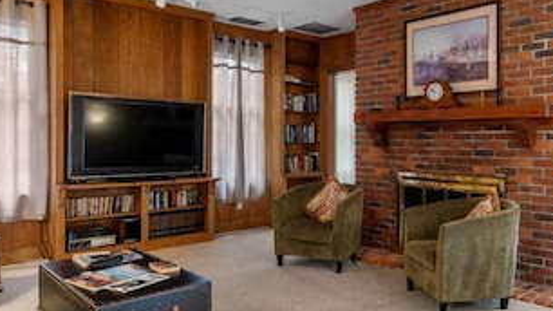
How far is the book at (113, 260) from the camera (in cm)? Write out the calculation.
Edges: (74, 263), (144, 253)
Real size ≈ 36.7 cm
Size in pixels = sqrt((144 - 74)^2 + (263 - 253)^2) = 71 px
Focal length ≈ 490 px
Depth = focal length * real size / size in pixels = 490 * 36.7 / 71 = 253.3 cm
